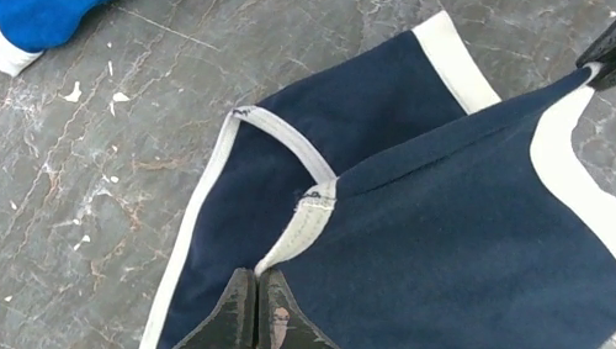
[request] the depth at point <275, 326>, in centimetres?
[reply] ~10.0 centimetres
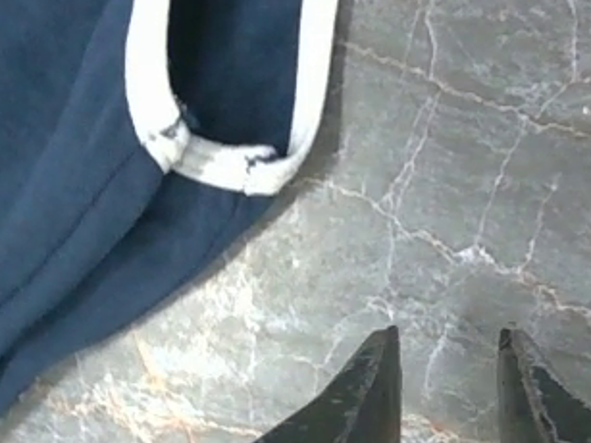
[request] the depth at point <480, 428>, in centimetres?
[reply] ~17.3 centimetres
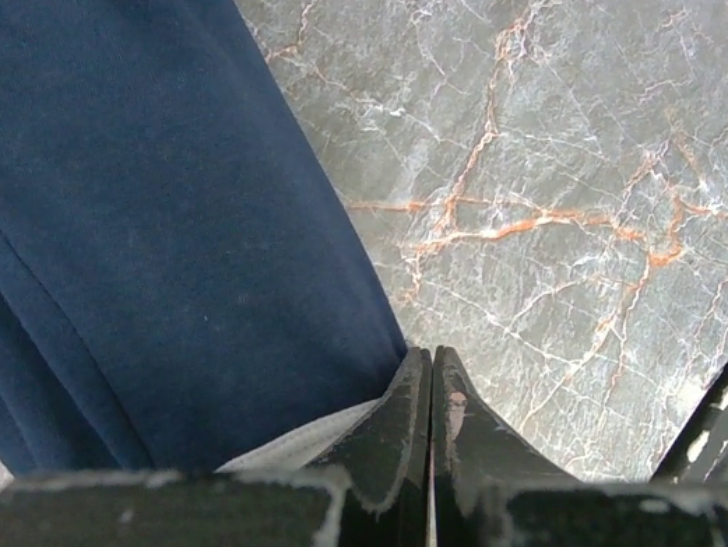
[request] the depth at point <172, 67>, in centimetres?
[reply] ~13.1 centimetres
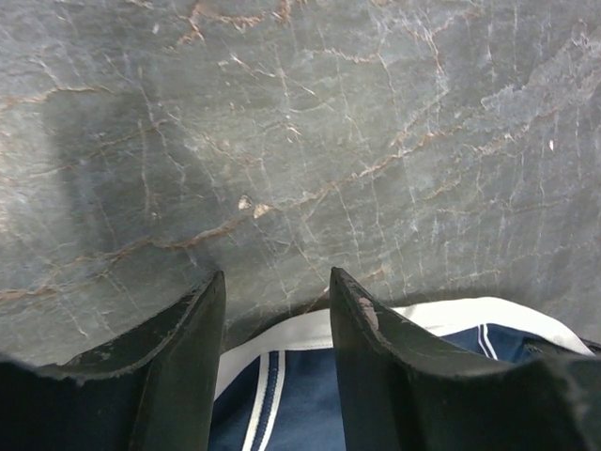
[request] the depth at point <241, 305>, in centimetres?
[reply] ~15.9 centimetres
